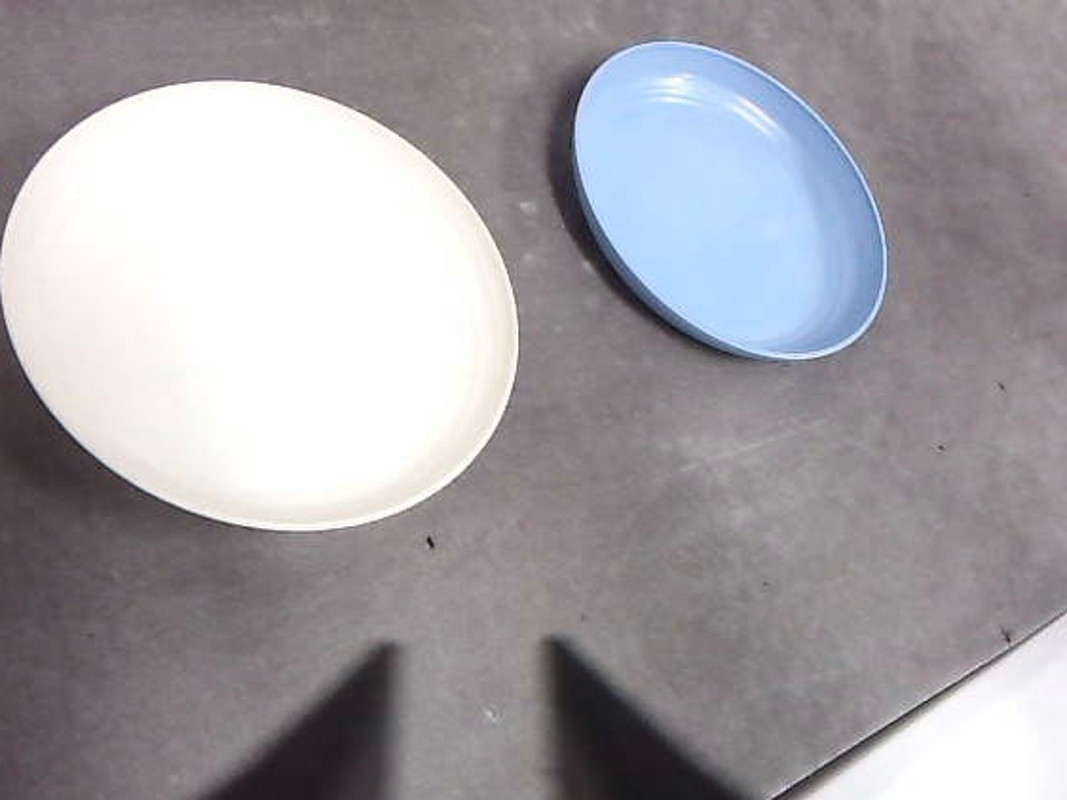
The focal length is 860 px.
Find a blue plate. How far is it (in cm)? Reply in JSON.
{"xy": [730, 200], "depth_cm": 49.5}
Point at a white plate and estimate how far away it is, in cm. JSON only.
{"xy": [257, 303], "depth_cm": 36.2}
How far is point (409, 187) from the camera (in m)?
0.40
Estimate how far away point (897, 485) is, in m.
0.47
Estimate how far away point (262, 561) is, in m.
0.33
